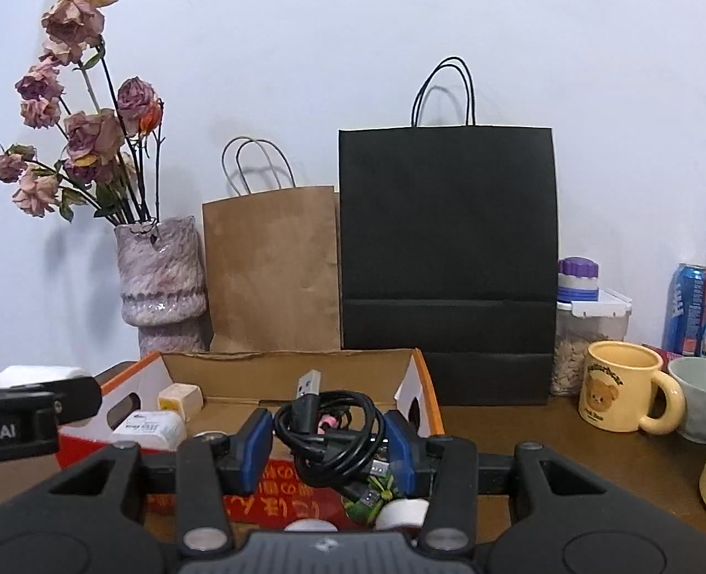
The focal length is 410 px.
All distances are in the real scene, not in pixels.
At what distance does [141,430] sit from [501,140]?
48.1 cm

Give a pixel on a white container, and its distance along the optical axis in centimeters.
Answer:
(148, 428), 33.1 centimeters

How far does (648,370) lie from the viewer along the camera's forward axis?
34.3cm

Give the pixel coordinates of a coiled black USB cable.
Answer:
(327, 434)

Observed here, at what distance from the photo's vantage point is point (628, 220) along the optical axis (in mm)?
508

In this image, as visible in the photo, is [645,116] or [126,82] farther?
[645,116]

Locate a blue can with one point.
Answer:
[689,310]

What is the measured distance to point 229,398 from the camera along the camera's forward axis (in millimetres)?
490

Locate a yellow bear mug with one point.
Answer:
(620,387)

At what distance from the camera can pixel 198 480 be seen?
70 mm

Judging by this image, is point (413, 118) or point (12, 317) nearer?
point (413, 118)

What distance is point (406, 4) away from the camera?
19.86 inches

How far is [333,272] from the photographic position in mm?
531

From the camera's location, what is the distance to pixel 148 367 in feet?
1.484

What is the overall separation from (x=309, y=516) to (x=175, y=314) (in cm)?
37.0

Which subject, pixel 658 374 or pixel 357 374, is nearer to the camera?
pixel 658 374

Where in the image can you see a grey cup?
(703, 393)

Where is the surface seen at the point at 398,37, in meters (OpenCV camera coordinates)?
(0.071, -0.366, 0.518)

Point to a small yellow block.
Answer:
(181, 399)

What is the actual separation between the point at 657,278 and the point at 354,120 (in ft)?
1.701

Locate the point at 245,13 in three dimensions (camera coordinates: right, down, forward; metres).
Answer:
(-0.164, -0.449, 0.543)

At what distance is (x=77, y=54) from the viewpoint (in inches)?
16.30

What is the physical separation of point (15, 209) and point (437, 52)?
92.0cm
